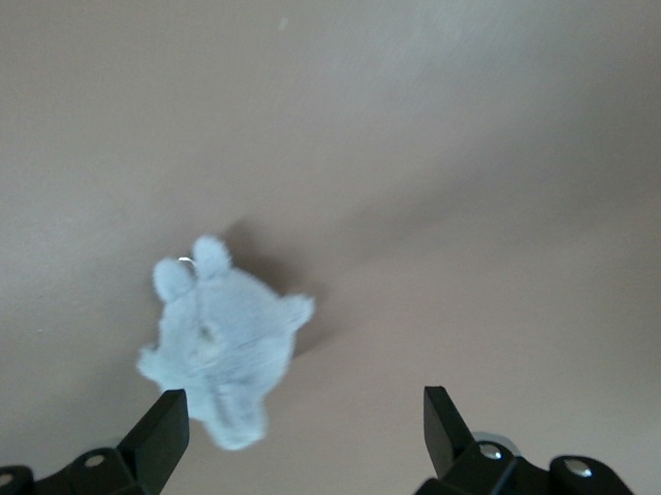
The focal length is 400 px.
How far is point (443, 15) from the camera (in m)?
0.258
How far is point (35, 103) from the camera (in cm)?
24.8
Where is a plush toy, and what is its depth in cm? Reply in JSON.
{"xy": [223, 350], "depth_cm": 25.4}
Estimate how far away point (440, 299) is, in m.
0.301
